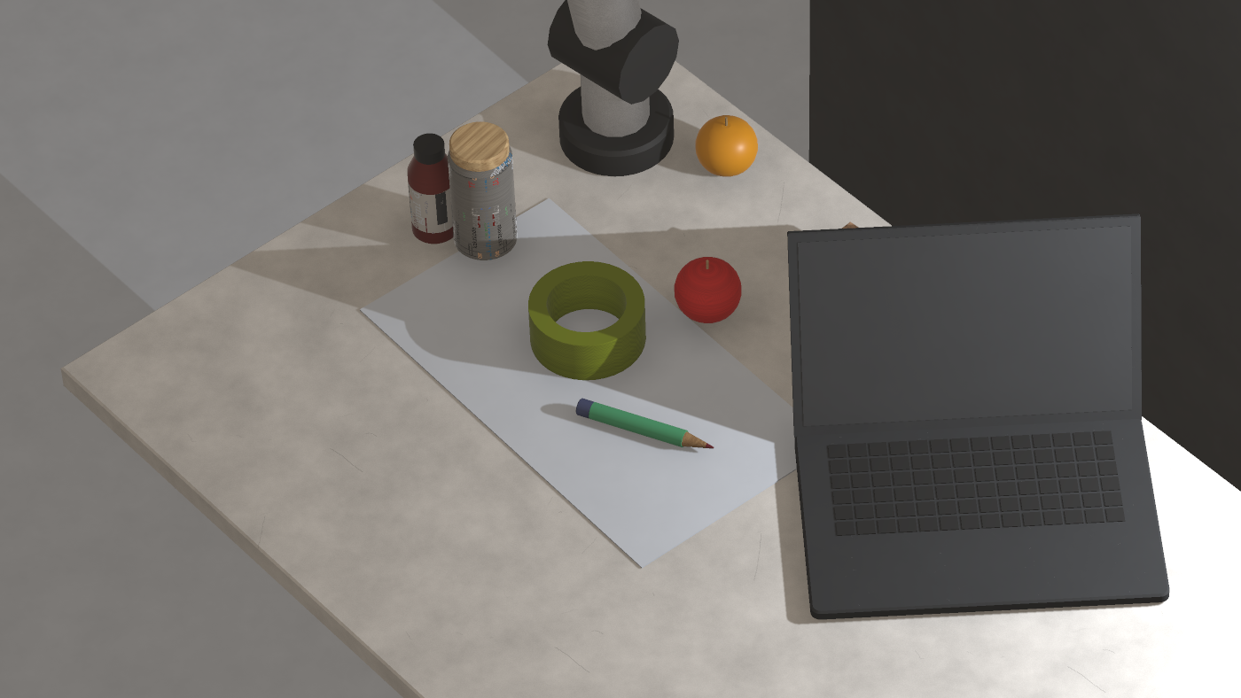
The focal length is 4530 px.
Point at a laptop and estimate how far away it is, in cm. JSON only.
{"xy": [971, 417], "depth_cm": 421.4}
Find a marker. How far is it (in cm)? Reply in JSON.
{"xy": [638, 424], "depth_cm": 422.7}
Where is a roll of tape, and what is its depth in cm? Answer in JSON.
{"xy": [587, 346], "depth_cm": 425.4}
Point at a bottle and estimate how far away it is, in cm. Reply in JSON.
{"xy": [430, 190], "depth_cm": 436.6}
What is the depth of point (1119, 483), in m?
4.16
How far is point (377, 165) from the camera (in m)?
5.42
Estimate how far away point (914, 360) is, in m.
4.19
